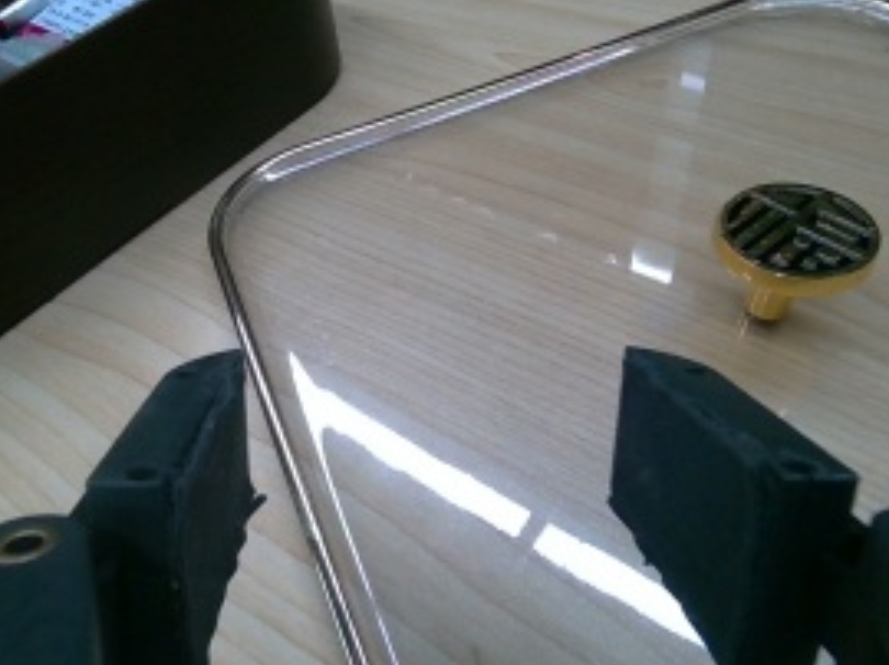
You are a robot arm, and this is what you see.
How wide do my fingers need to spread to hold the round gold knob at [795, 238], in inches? 1.3 in
